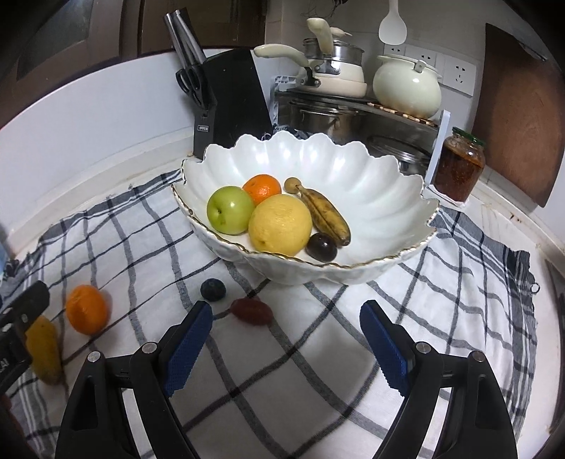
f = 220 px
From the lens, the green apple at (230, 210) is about 7.6 in away.
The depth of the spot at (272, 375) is 5.2 in.
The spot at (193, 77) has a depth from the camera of 10.4 in.
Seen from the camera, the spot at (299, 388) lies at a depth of 4.9 in.
